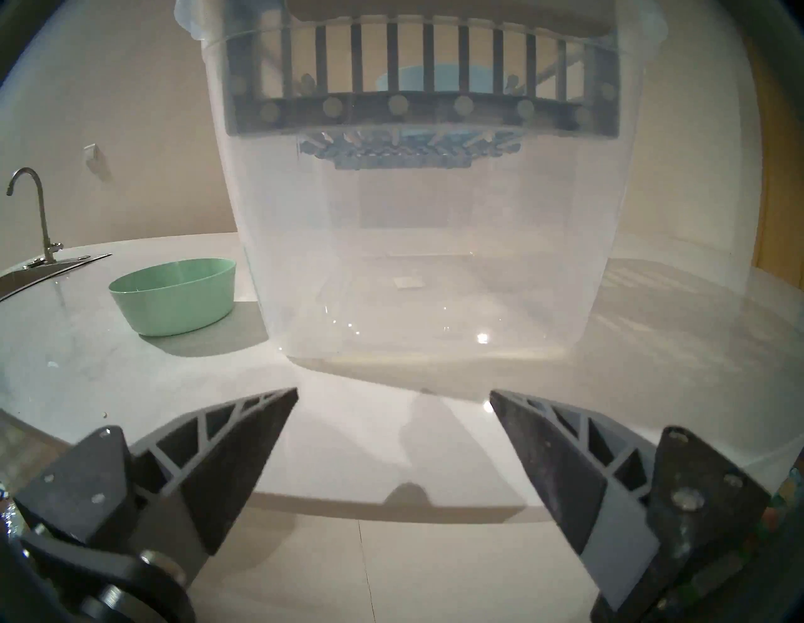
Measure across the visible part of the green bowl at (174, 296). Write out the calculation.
Real size ~ 10.0 cm
Edge pixels: (120, 310), (234, 284)
Apparent size = sqrt((234 - 120)**2 + (310 - 284)**2) = 117 px
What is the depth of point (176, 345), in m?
0.233
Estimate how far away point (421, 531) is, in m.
0.103
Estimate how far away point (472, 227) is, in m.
0.172
